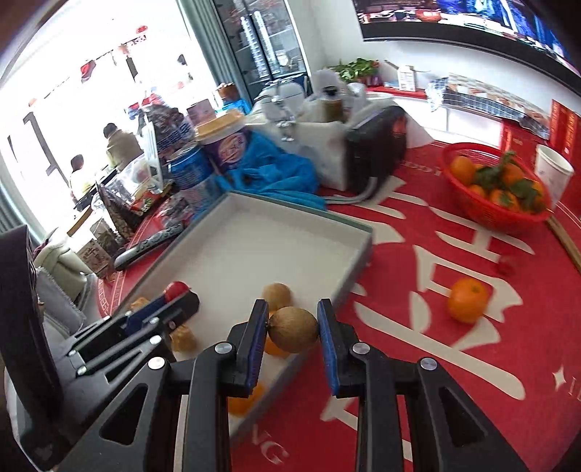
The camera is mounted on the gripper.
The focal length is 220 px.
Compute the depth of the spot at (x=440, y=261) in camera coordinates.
0.183 m
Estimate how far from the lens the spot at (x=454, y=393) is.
0.045 m
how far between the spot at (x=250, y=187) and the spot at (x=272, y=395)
0.260 m
